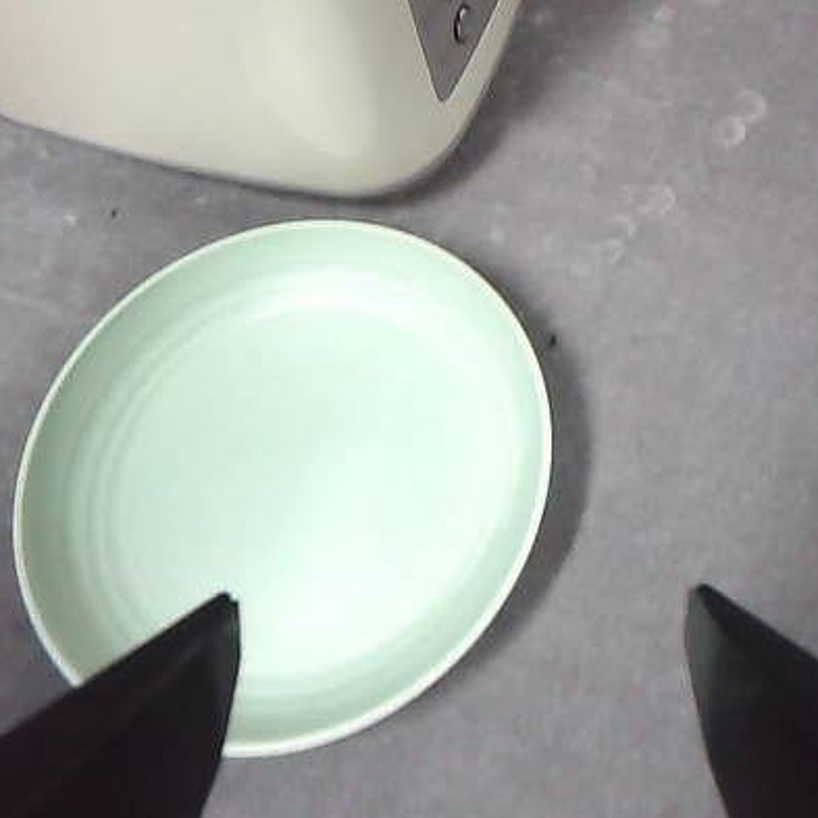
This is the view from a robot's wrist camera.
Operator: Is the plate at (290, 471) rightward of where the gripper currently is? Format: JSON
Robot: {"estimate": false}
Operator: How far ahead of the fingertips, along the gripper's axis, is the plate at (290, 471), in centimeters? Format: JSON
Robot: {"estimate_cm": 21.7}
